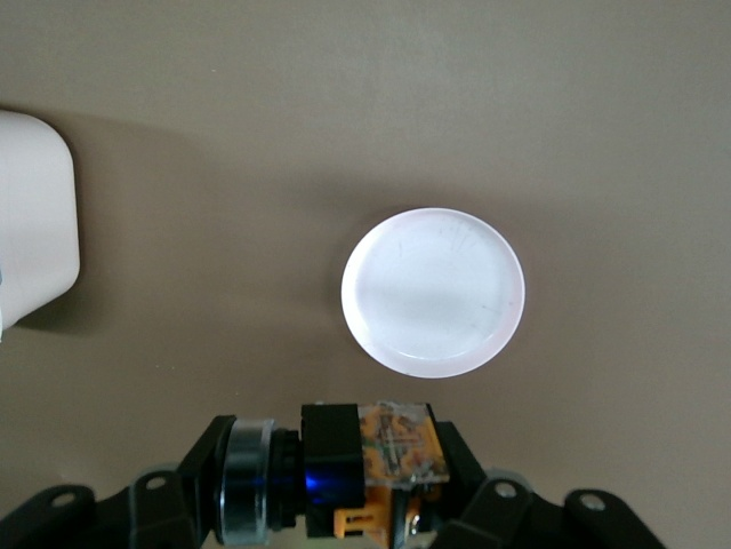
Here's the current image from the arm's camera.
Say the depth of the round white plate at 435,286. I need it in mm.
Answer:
~465 millimetres.
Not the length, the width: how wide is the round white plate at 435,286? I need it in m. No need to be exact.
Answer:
~0.19 metres.
